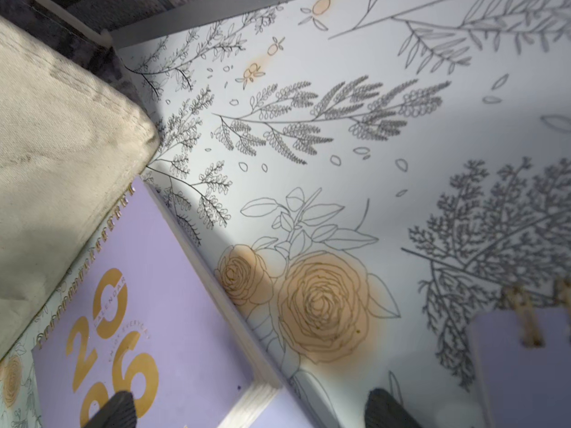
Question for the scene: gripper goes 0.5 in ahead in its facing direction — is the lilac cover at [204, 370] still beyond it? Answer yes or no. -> yes
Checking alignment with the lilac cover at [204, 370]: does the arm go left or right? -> Left, judging by the image.
